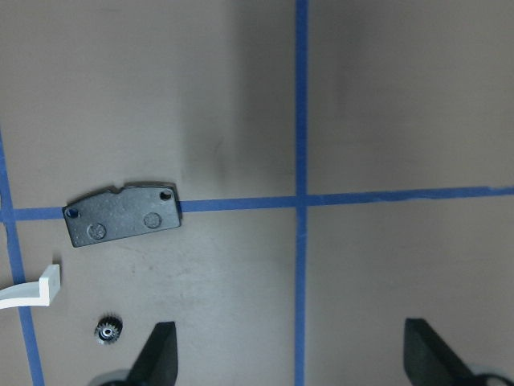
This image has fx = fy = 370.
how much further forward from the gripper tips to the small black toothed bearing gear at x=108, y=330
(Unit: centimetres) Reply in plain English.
Along the gripper's pointing direction, the small black toothed bearing gear at x=108, y=330 lies ahead of the fingertips by 16.3 cm.
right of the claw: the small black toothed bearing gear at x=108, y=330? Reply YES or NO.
NO
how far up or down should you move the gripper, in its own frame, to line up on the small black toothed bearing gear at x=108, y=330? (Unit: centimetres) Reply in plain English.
The up/down offset of the small black toothed bearing gear at x=108, y=330 from the tool axis, in gripper coordinates, is 8.3 cm down.
